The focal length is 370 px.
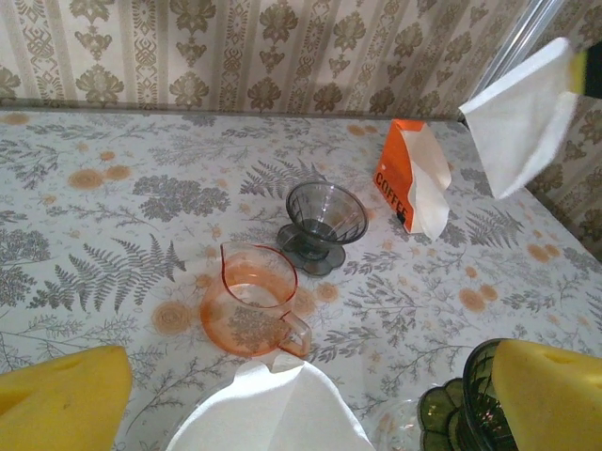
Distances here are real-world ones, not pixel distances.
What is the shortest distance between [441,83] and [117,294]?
81.3 centimetres

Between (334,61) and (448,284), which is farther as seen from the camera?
(334,61)

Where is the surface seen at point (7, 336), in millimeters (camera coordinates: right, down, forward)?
(-277, 104, 339)

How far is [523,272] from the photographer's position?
600 mm

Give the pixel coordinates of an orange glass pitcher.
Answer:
(249, 301)

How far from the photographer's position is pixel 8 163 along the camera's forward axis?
0.470 m

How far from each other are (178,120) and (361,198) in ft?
1.111

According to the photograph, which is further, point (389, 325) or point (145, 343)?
point (389, 325)

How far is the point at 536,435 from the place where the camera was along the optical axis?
0.078m

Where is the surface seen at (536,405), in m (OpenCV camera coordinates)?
(0.050, 0.038, 0.077)

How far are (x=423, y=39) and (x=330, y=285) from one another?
575 millimetres

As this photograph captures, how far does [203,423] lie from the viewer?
176 mm

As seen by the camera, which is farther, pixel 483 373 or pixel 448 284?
pixel 448 284

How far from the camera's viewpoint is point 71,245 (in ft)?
1.368

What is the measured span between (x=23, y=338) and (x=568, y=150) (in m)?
0.963

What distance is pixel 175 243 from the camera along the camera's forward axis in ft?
1.499

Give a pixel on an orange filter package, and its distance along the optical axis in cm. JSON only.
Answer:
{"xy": [408, 179], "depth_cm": 54.9}

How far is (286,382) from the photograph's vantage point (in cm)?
19.7

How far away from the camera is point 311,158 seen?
65.2 cm
